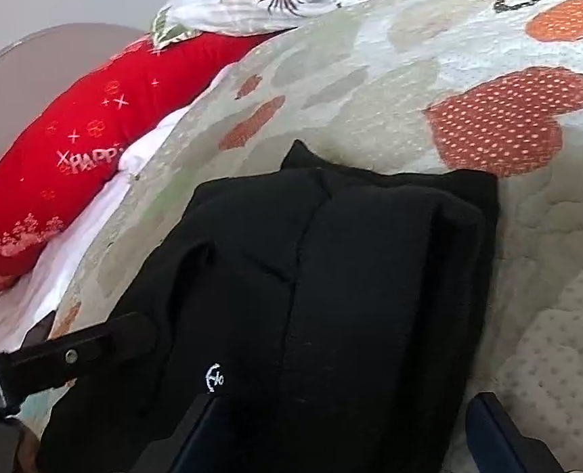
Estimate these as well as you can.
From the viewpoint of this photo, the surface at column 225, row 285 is 0.158 meters away.
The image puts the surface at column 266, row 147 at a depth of 0.348 meters.
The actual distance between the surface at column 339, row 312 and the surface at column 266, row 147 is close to 0.251 meters.
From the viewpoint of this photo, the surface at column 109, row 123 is 0.806 meters away.
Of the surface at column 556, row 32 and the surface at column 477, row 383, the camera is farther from the surface at column 556, row 32.
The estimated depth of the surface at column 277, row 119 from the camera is 0.389 meters.
